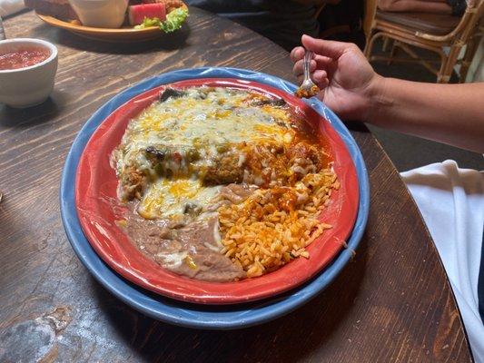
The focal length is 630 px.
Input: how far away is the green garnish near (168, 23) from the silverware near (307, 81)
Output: 30.0 centimetres
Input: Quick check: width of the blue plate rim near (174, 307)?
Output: 27.7 centimetres
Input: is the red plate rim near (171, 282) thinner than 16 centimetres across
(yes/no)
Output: No
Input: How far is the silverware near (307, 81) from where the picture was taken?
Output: 79.5 centimetres
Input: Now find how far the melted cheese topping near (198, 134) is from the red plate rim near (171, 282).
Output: 21.2 centimetres
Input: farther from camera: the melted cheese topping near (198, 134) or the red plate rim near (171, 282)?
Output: The melted cheese topping
